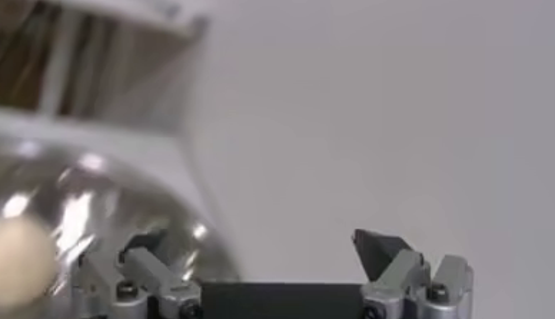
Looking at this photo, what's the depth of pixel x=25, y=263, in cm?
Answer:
Looks like 34.5 cm.
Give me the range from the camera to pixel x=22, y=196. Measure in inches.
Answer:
Somewhere near 16.4 in.
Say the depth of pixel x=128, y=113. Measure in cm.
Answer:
133.8 cm or so.
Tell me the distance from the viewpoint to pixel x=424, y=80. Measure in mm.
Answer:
It's 482 mm away.
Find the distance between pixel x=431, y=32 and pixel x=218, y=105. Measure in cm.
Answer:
Roughly 48.9 cm.
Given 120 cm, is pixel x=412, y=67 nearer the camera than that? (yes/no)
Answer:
yes
